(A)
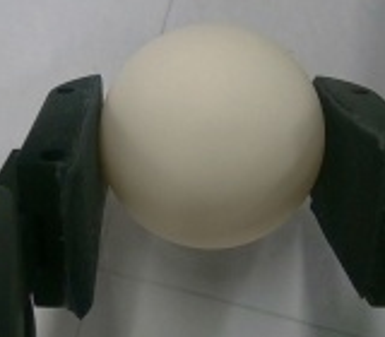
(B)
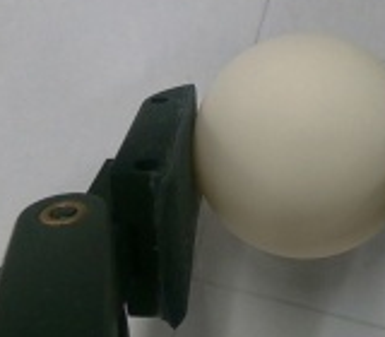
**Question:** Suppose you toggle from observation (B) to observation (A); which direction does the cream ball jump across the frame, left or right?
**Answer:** left

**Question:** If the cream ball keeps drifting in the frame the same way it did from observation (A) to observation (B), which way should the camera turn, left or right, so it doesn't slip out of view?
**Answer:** right

